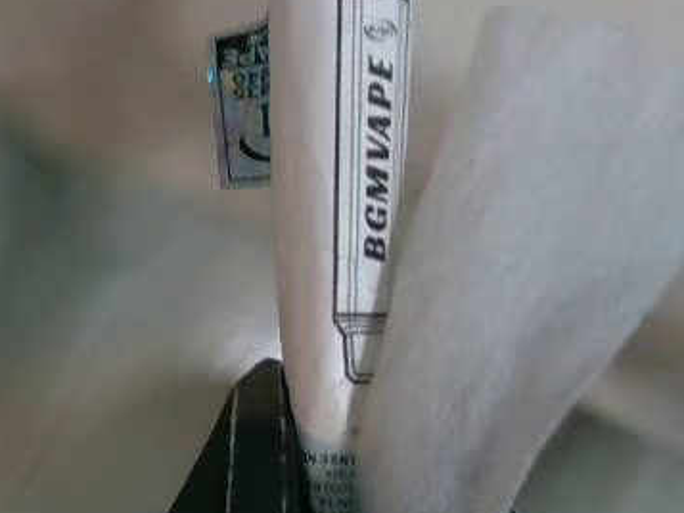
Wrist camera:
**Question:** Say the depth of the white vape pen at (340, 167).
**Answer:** 7.3 centimetres

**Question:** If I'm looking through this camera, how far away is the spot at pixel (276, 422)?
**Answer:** 7.5 centimetres

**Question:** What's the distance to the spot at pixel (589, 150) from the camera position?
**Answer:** 7.1 centimetres

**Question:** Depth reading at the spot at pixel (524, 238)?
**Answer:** 7.3 centimetres

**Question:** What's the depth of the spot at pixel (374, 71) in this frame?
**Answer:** 7.4 centimetres

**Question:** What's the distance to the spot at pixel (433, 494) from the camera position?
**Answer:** 6.7 centimetres

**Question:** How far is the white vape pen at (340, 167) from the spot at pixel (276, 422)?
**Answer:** 2.5 centimetres

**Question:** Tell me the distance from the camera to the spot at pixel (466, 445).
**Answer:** 6.8 centimetres

